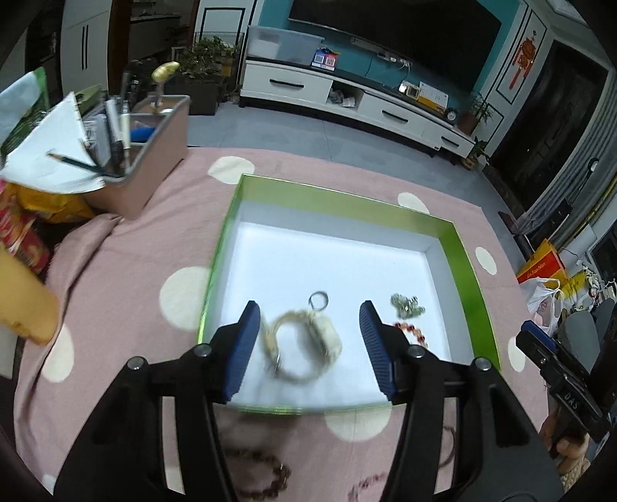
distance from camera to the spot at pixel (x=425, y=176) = 155.9 cm
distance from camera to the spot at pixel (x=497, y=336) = 27.4 cm
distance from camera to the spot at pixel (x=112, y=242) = 21.2 cm
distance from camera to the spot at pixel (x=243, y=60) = 118.5 cm
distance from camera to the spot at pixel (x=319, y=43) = 110.6 cm
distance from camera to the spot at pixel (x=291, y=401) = 17.6 cm
